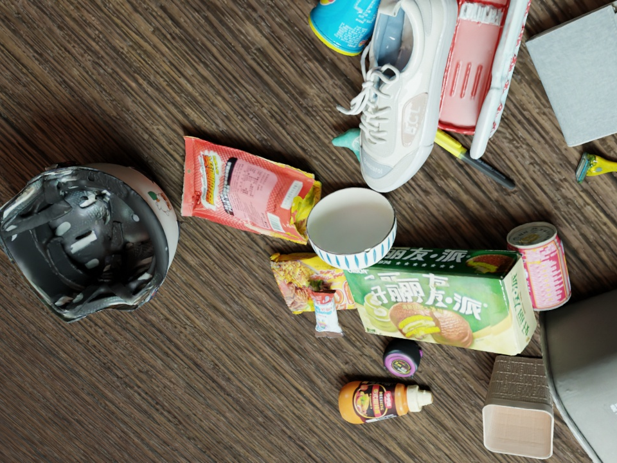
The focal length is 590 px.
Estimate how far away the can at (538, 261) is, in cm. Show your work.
Edge pixels: (526, 223), (559, 307)
Physical span: about 11.2 cm
Apparent span = sqrt((559 - 526)^2 + (307 - 223)^2) = 90 px
Depth = focal length * physical span / apparent span = 590 * 11.2 / 90 = 73.4 cm
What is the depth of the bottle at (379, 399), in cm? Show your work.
Edge pixels: (337, 402), (432, 402)
Physical span: about 15.1 cm
Apparent span = 432 - 337 = 95 px
Depth = focal length * physical span / apparent span = 590 * 15.1 / 95 = 93.8 cm
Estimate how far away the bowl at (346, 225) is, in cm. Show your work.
Edge pixels: (306, 229), (396, 229)
Physical span: about 11.9 cm
Apparent span = 396 - 306 = 90 px
Depth = focal length * physical span / apparent span = 590 * 11.9 / 90 = 78.0 cm
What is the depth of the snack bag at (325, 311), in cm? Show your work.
Edge pixels: (321, 289), (329, 338)
Physical span: about 7.2 cm
Apparent span = sqrt((329 - 321)^2 + (338 - 289)^2) = 50 px
Depth = focal length * physical span / apparent span = 590 * 7.2 / 50 = 85.0 cm
